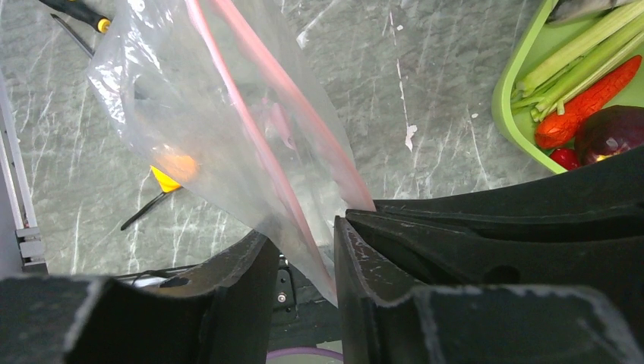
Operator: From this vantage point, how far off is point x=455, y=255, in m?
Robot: About 0.096 m.
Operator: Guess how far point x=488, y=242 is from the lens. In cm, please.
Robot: About 9.1 cm.
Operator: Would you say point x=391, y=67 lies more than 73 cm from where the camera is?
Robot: No.
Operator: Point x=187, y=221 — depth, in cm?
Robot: About 42.7 cm.
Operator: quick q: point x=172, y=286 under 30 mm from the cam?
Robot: No.
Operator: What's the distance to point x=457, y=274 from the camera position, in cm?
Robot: About 9.3 cm.
